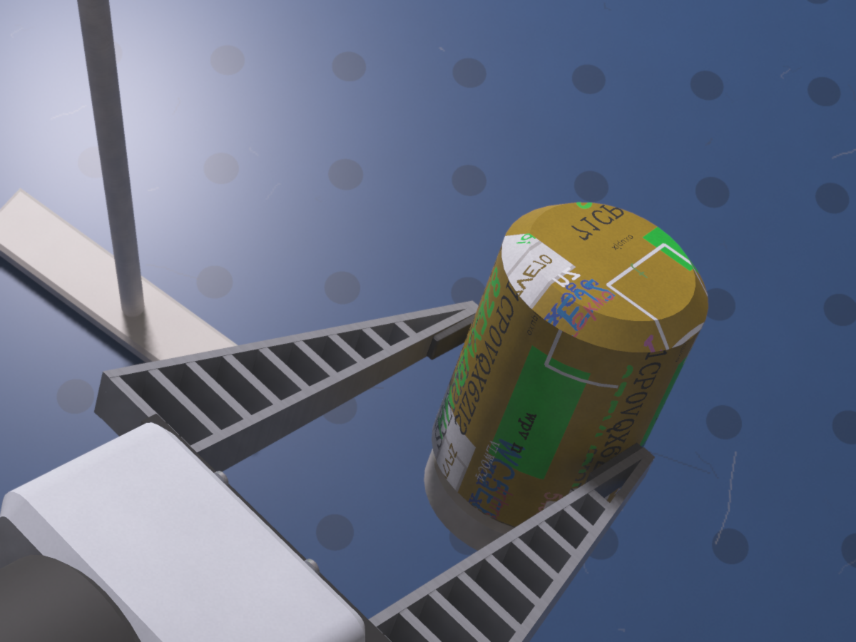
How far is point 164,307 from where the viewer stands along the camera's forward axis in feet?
2.974

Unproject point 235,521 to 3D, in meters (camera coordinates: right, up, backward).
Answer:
(-0.047, -0.049, -0.483)

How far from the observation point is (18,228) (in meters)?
0.916

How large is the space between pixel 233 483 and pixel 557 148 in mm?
233

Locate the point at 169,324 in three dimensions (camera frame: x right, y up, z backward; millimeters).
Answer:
(-118, -1, -904)

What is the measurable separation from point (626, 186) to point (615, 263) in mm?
421

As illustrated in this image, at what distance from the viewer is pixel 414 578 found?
0.879 meters

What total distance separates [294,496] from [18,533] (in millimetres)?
422

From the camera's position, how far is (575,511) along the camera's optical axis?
54.0 cm

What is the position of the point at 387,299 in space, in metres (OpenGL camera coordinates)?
(-0.019, 0.010, -0.931)

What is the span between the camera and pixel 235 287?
3.039 feet

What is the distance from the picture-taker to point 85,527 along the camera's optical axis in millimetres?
469

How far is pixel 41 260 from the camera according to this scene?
35.84 inches

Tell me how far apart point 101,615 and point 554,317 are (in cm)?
15.5

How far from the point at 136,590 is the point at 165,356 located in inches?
17.45

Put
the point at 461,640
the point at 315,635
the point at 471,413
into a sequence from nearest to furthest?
the point at 315,635
the point at 461,640
the point at 471,413

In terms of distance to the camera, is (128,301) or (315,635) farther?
(128,301)

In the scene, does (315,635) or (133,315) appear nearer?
(315,635)

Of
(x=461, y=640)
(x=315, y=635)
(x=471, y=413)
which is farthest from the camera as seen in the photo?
(x=471, y=413)

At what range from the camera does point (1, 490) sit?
0.879 m

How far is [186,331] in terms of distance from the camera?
2.962 feet

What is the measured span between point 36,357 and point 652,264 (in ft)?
1.401
